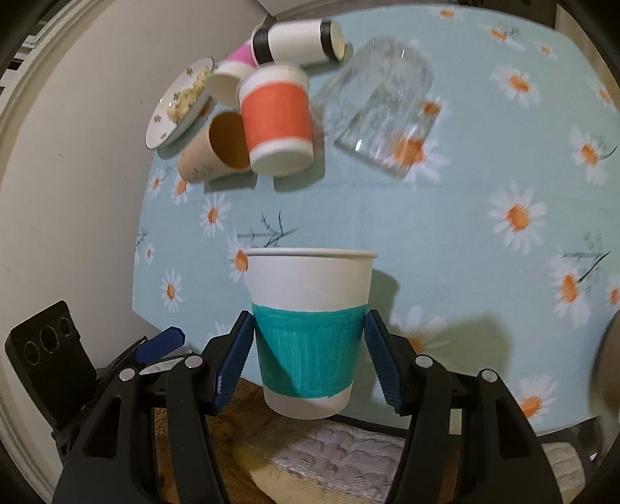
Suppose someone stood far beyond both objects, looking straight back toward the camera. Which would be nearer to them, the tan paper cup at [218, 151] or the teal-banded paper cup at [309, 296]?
the tan paper cup

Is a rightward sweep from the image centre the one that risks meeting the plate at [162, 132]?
no

